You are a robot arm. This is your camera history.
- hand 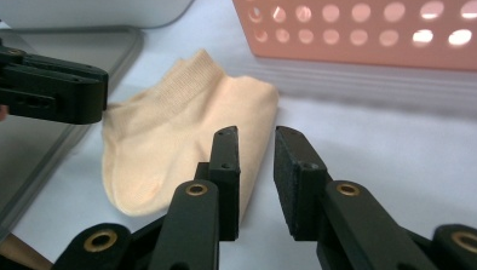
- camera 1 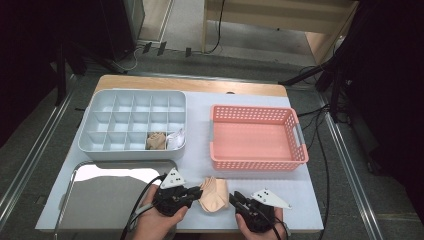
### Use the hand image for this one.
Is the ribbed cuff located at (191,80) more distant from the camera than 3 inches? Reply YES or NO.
YES.

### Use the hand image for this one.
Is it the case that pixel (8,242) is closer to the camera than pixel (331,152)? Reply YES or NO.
NO.

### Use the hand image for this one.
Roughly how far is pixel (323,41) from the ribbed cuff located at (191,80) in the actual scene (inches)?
3.3 inches.

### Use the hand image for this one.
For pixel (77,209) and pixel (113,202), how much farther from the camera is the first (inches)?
1.1 inches.

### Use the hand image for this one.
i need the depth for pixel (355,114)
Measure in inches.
5.8 inches.

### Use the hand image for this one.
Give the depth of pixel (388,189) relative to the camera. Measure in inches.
4.8 inches.

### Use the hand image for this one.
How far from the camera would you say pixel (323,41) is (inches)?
6.3 inches.

